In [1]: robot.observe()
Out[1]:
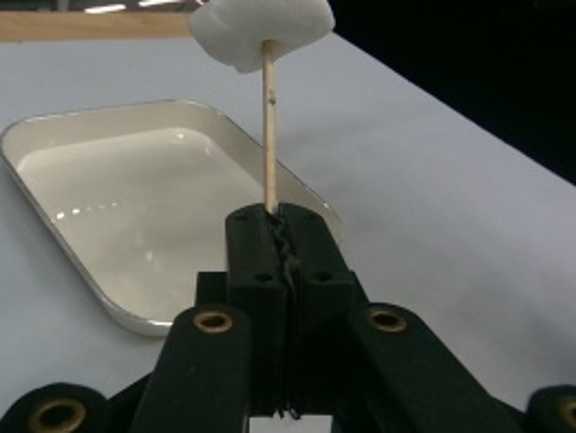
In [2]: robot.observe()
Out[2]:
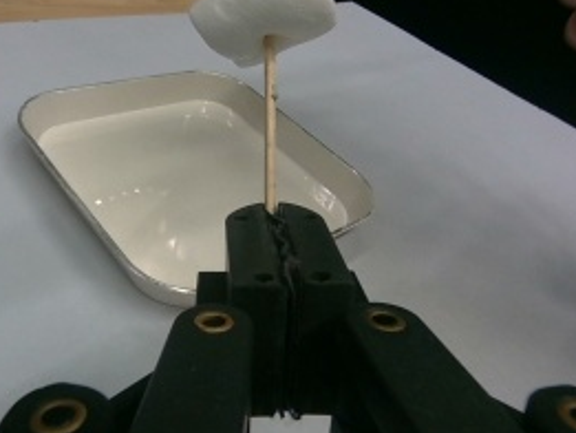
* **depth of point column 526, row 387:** 0.230m
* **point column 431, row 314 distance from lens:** 0.244m
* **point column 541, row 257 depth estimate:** 0.318m
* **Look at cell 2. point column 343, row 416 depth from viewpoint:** 0.078m
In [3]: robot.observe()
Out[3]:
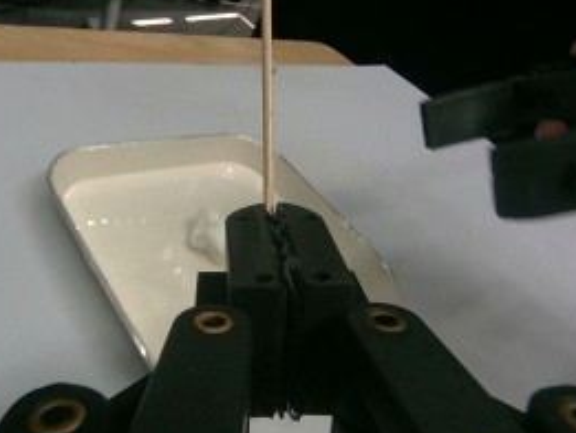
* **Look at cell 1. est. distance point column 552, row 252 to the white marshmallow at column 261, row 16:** 0.332m
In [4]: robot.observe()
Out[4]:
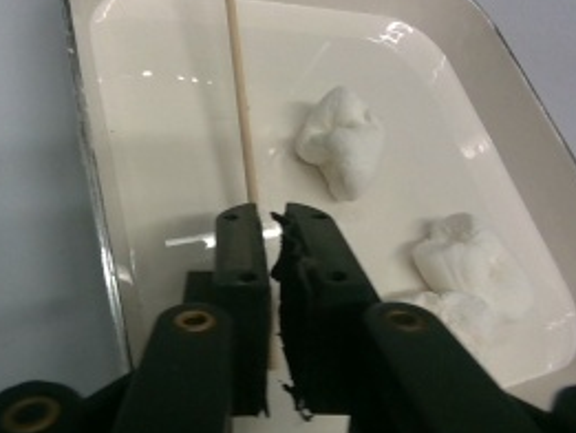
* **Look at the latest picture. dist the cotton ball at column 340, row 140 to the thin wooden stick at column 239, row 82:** 0.035m
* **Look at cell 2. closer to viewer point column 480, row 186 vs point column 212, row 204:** Point column 212, row 204
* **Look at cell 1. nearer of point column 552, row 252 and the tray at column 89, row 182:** The tray at column 89, row 182
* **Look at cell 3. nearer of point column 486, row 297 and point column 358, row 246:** Point column 358, row 246
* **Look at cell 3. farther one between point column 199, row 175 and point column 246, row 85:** Point column 246, row 85
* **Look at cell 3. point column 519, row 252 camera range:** 0.391m
